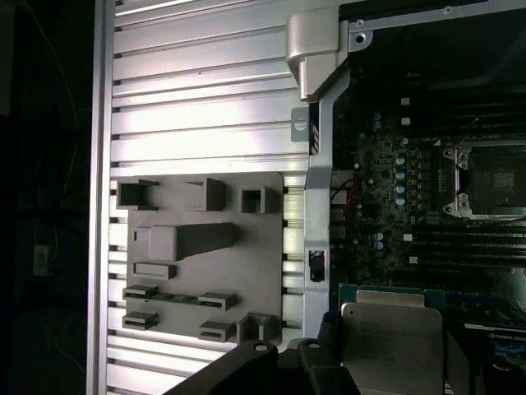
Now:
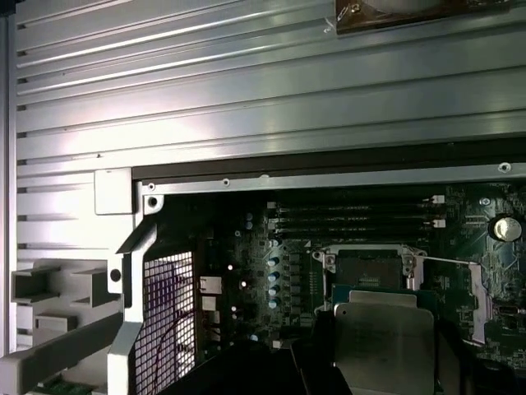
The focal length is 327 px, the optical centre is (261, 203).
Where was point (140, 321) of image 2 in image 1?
[330, 165]
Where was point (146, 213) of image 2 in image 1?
[351, 51]
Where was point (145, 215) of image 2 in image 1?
[349, 52]
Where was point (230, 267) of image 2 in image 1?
[356, 166]
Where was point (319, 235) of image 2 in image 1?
[450, 134]
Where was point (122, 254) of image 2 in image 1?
[307, 103]
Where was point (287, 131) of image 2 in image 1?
hidden
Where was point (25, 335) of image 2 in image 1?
[117, 251]
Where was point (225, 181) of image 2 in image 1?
[447, 9]
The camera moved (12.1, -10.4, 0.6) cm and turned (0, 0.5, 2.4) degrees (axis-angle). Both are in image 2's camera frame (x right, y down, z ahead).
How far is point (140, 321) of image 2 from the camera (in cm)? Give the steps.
Match in image 1: (330, 165)
Lens distortion: small
Without the rotation = (330, 165) rotated by (0, -0.5, -2.4) degrees = (325, 162)
Disparity in x = 325 - 140 = 185 px
Pixels from centre = 325 - 261 = 64 px
Depth = (focal length * move right - pixels from centre * move ahead) / disparity = (327 * 12.1 - 64 * 0.6) / 185 = (3956.7 - 38.4) / 185 = 3918.3 / 185 = 21.2 cm
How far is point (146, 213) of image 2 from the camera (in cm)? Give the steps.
Match in image 1: (351, 51)
Lens distortion: small
Without the rotation = (351, 51) rotated by (0, -0.5, -2.4) degrees = (342, 48)
Disparity in x = 342 - 146 = 196 px
Pixels from centre = 342 - 261 = 81 px
Depth = (focal length * move right - pixels from centre * move ahead) / disparity = (327 * 12.1 - 81 * 0.6) / 196 = (3956.7 - 48.6) / 196 = 3908.1 / 196 = 19.9 cm
